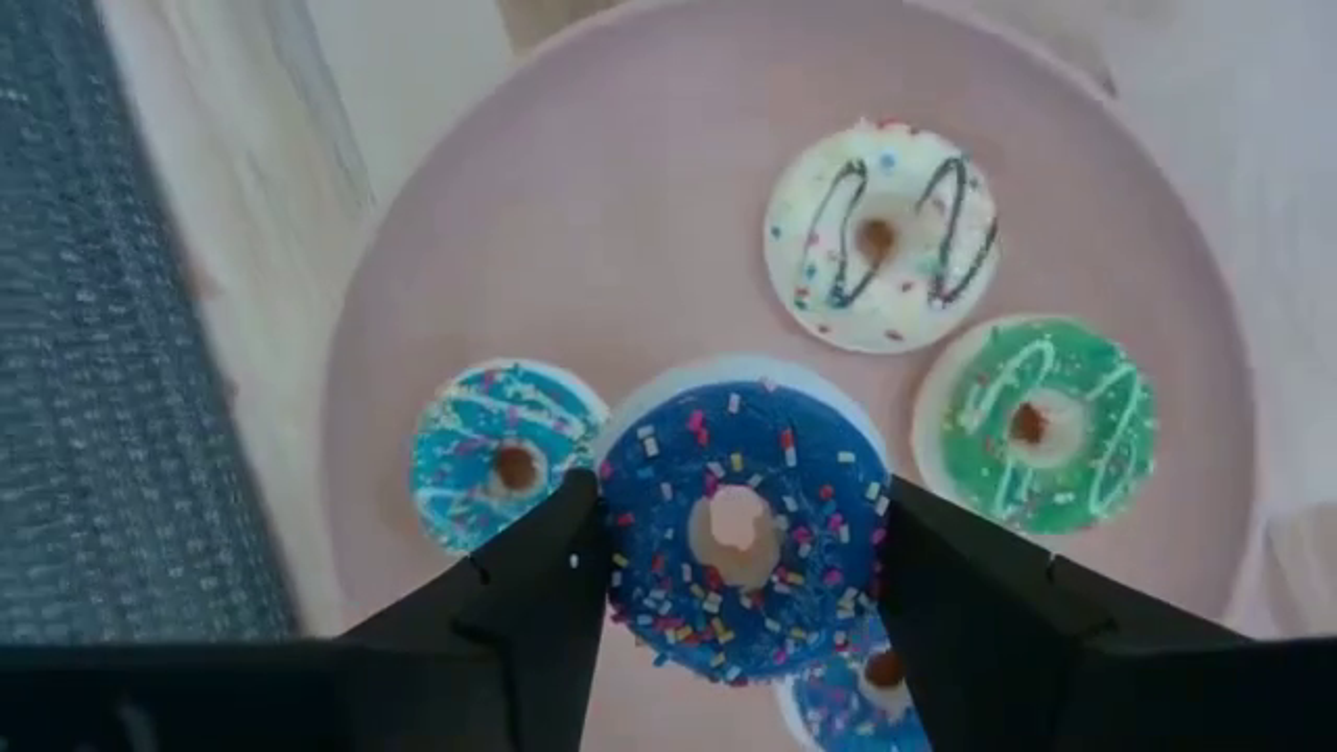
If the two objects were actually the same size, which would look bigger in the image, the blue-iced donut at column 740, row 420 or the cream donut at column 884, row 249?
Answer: the blue-iced donut
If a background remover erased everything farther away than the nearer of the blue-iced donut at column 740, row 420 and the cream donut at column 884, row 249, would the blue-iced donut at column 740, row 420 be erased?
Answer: no
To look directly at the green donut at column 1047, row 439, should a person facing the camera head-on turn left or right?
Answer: left
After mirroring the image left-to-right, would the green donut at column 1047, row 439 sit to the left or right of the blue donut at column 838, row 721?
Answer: left
